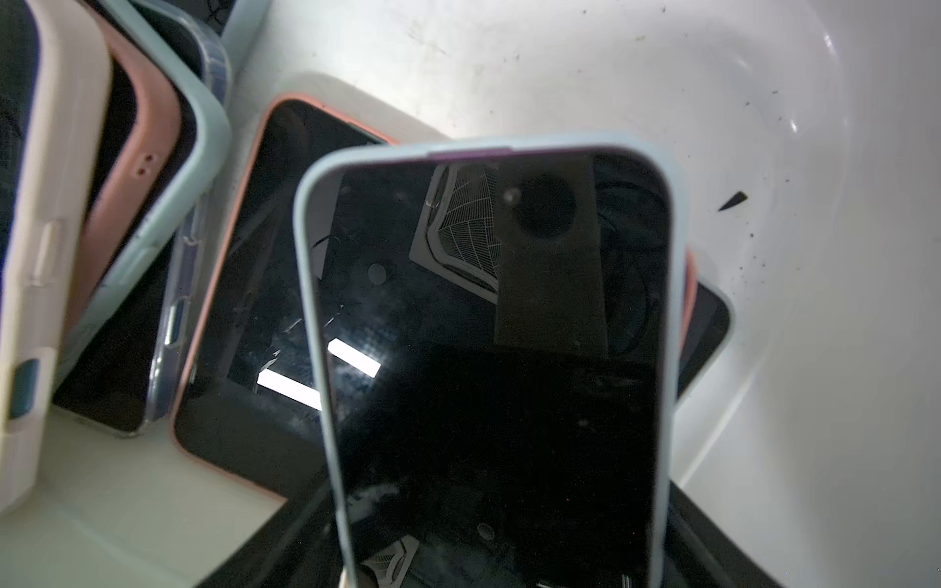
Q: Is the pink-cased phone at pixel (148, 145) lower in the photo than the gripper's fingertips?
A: No
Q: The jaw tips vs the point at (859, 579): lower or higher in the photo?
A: Higher
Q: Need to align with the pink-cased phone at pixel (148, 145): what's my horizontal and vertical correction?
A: Left: 9.5 cm / up: 8.0 cm
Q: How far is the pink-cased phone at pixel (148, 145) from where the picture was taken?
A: Around 9.3 cm
